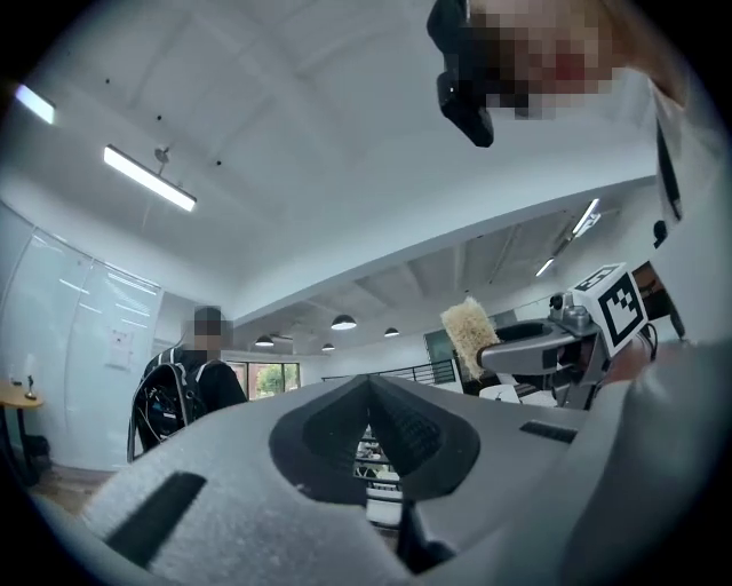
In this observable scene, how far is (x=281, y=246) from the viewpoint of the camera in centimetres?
224.5

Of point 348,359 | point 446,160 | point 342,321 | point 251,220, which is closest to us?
point 446,160

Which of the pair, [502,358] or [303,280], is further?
[303,280]

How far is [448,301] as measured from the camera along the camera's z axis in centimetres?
662.2

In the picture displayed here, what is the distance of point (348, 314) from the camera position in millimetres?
6972

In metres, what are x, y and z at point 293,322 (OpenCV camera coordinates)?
(-2.673, 1.110, 5.968)

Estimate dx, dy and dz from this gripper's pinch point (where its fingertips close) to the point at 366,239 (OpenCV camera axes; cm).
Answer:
(-1.1, -53.5, 145.2)

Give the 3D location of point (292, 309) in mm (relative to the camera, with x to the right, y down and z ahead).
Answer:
(-2472, 593, 5455)

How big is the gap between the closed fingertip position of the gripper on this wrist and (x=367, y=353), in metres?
7.595

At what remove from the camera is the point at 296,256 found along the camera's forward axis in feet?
6.540

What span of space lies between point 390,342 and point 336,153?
21.834 ft

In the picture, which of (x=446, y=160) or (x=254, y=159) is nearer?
(x=446, y=160)

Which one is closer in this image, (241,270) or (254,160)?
(254,160)

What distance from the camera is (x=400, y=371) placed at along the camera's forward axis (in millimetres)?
6586

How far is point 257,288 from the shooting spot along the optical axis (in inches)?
87.09

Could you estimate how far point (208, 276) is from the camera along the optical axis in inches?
88.14

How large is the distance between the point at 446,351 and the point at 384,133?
6927mm

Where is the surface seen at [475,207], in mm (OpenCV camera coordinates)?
(869, -675, 1179)

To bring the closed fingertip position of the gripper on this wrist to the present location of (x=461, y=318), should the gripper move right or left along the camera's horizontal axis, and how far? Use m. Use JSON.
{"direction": "right", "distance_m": 0.091}

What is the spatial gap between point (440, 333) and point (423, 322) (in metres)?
0.828

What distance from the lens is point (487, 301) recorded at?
20.077 feet

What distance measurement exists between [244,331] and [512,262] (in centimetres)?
938.8

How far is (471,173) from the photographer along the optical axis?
4.229 ft

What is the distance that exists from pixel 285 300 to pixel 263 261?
0.947 metres

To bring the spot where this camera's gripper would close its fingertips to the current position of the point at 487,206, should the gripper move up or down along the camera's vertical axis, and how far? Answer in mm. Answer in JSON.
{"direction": "up", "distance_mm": 732}

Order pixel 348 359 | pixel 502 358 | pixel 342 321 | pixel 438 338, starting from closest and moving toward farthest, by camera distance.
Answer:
pixel 502 358, pixel 342 321, pixel 438 338, pixel 348 359

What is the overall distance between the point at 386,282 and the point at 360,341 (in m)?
3.248
